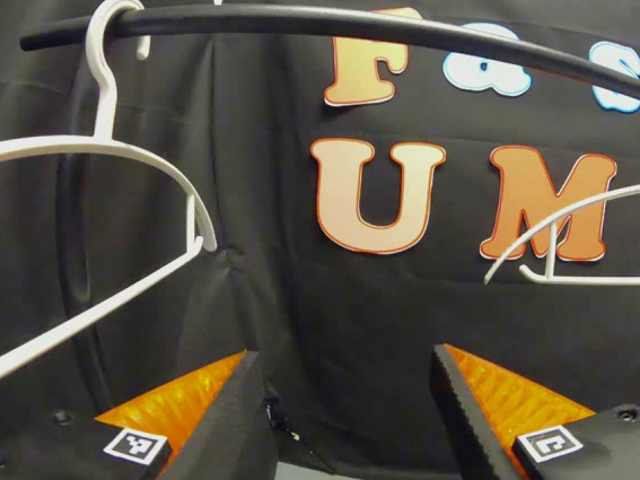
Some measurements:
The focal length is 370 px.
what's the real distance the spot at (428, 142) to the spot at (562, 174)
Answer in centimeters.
38.0 cm
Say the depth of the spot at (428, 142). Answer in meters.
0.853 m
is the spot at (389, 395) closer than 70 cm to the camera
no
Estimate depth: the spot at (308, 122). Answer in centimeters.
91.6 cm
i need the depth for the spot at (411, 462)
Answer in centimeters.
111.0 cm
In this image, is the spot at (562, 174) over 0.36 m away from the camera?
yes
